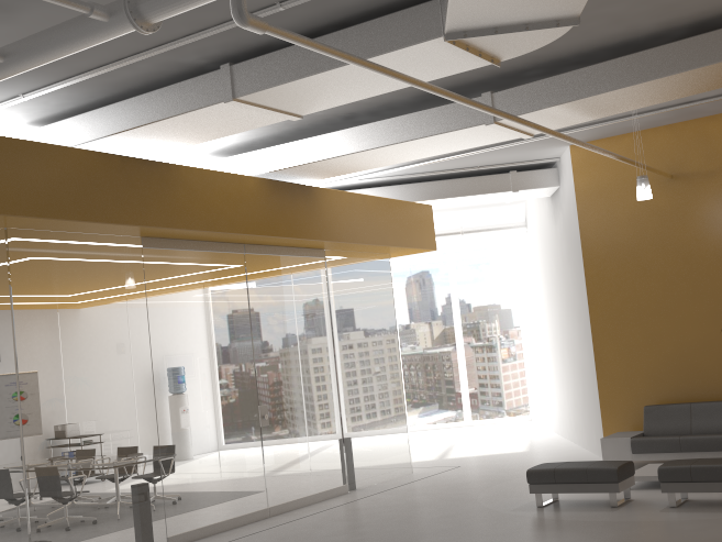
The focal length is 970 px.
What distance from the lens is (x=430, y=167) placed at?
14.7 m

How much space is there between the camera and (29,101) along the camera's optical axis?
9238mm

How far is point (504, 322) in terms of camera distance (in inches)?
864

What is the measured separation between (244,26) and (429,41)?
217cm

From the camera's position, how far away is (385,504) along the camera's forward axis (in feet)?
38.2

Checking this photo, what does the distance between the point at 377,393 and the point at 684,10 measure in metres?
7.11

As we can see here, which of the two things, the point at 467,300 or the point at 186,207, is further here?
the point at 467,300

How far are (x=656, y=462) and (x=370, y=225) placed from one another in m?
4.96

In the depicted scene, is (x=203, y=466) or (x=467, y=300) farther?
(x=467, y=300)

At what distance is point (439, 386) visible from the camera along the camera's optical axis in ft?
71.8

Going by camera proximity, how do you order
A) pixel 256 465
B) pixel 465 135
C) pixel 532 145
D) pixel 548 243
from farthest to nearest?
pixel 548 243
pixel 532 145
pixel 256 465
pixel 465 135

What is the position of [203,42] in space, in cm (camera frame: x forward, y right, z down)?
(811, -130, -189)

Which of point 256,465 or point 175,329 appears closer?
point 175,329

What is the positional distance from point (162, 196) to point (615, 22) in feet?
15.4

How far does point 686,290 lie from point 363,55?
722cm

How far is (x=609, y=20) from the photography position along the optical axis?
28.4 ft

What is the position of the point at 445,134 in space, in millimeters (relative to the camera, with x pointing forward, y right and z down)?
(10316, 890, -1433)

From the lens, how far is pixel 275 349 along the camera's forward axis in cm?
1204

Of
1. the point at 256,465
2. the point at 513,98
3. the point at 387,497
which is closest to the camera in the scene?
the point at 513,98

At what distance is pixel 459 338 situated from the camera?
2191cm

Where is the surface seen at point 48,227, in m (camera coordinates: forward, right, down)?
(9.11, -2.93, -0.41)

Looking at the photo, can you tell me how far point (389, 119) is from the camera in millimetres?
10603

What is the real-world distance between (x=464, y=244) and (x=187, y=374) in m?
12.4
